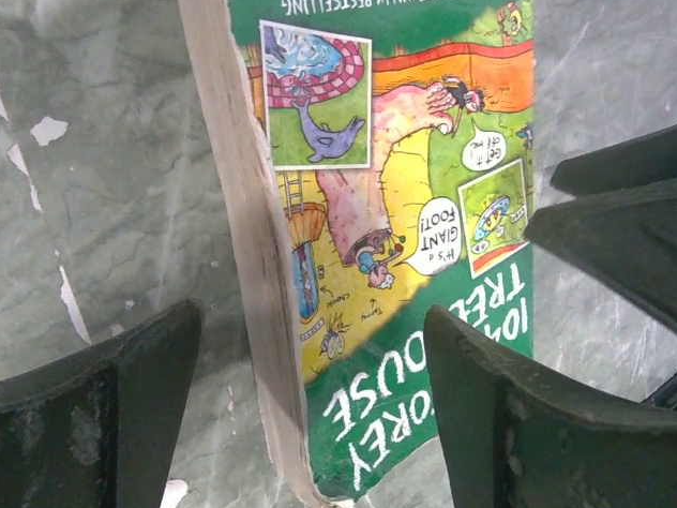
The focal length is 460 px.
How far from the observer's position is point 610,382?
31.5 cm

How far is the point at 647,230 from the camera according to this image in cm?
14.8

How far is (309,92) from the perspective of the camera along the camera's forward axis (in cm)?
13.0

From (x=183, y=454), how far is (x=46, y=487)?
3.88 inches

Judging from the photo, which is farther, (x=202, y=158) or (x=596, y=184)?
(x=596, y=184)

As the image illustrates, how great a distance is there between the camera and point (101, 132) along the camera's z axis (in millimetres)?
128

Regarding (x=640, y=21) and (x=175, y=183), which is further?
(x=640, y=21)

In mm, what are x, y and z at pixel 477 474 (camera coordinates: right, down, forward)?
(28, 45, 94)

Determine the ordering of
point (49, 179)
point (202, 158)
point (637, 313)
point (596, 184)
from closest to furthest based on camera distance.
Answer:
point (49, 179)
point (202, 158)
point (596, 184)
point (637, 313)

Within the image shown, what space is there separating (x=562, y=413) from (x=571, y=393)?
0.016 m

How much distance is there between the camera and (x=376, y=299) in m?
0.157

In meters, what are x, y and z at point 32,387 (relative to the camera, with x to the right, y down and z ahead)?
(-0.052, 0.023, 0.077)

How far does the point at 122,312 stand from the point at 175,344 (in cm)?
2.9

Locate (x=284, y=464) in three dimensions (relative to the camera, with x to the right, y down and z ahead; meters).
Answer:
(-0.019, 0.075, 0.163)

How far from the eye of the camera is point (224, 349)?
0.160m

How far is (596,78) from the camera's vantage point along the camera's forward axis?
9.67 inches

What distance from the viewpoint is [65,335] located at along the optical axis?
0.435 ft

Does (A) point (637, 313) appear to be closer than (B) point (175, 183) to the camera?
No

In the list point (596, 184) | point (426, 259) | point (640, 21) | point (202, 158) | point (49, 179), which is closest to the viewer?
point (49, 179)

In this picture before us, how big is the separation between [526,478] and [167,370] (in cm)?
8.6

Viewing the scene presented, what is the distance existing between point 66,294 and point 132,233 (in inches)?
0.99

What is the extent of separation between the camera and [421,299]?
0.170 m

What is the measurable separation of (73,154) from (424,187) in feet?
0.358
